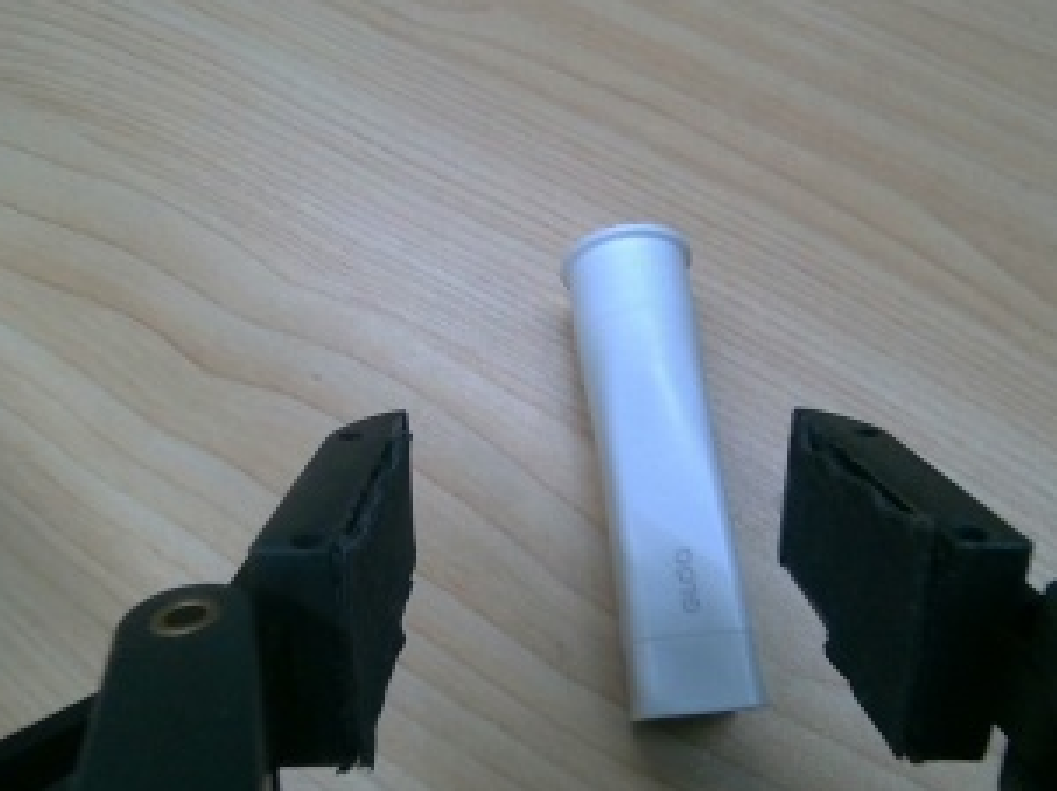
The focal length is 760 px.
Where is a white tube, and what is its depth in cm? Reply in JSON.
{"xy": [663, 474], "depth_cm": 13.0}
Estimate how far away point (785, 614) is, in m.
0.141
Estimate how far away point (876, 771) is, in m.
0.129
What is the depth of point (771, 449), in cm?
15.4
